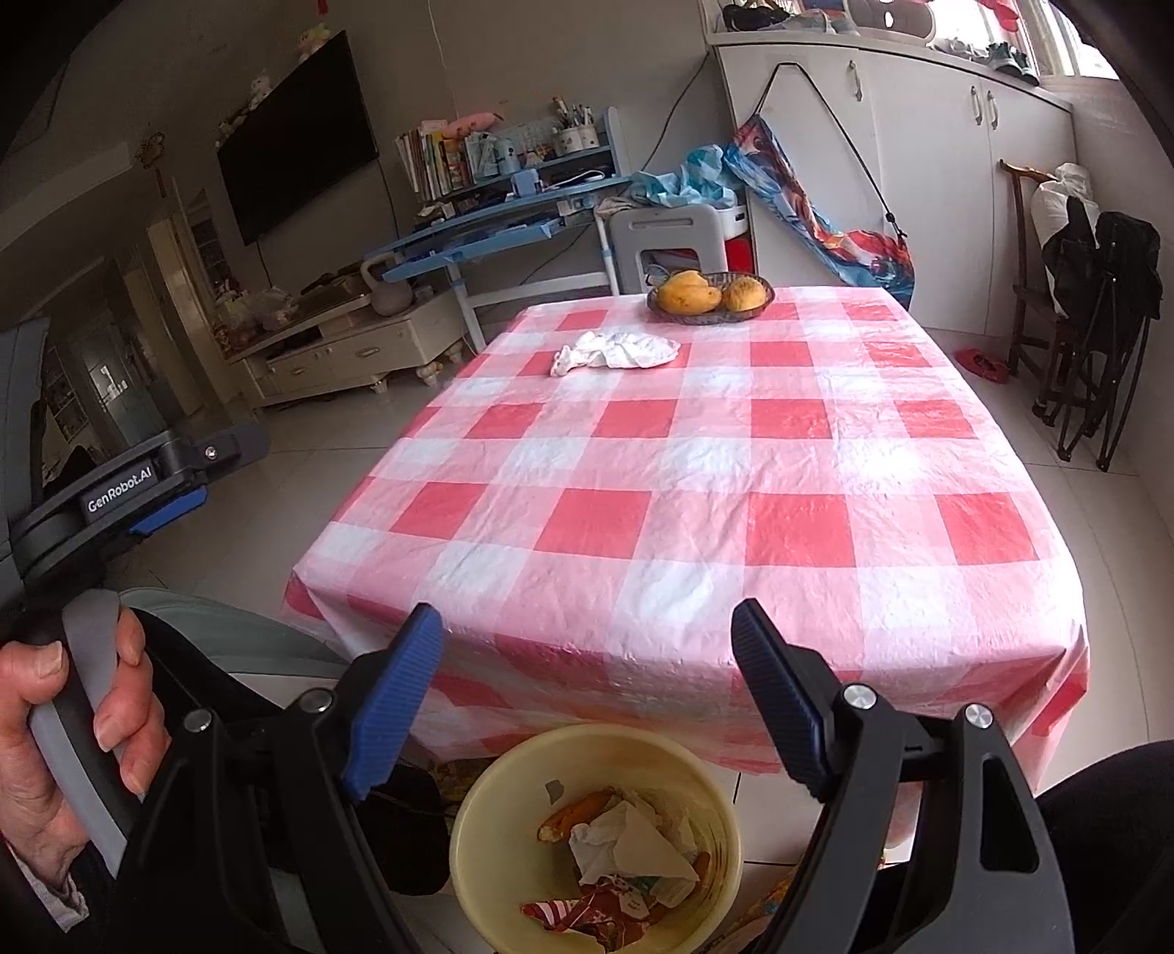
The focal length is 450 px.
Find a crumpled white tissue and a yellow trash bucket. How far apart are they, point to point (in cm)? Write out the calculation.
Crumpled white tissue: at (621, 351), depth: about 39.6 cm
Yellow trash bucket: at (478, 823), depth: about 28.2 cm
Difference across the image: about 40.9 cm
Depth difference = 39.6 - 28.2 = 11.4 cm
Straight-line distance = sqrt(difference across the image^2 + depth difference^2) = sqrt(40.9^2 + 11.4^2) = 42.5 cm
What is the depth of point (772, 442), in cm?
27.0
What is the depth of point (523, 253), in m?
1.51
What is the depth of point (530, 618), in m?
0.21
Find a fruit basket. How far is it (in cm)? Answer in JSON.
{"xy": [710, 296], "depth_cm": 43.6}
